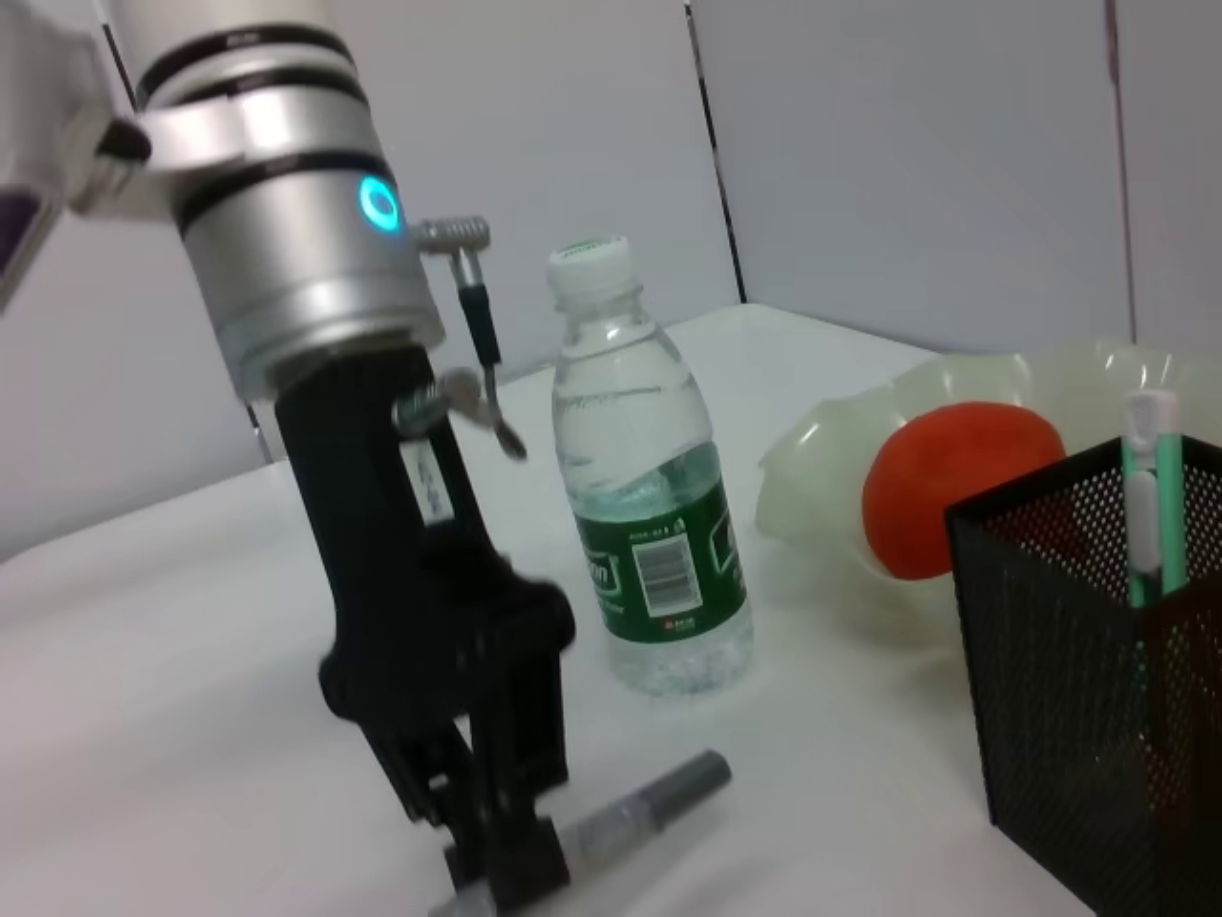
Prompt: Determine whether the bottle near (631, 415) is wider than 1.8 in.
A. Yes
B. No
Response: A

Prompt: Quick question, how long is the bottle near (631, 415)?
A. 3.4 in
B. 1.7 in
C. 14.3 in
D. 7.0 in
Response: D

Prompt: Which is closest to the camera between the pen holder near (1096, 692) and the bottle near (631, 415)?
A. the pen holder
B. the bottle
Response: A

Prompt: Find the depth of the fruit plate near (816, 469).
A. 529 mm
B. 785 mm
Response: A

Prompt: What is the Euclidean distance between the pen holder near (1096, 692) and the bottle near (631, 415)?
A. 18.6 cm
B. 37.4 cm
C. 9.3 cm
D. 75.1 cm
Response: A

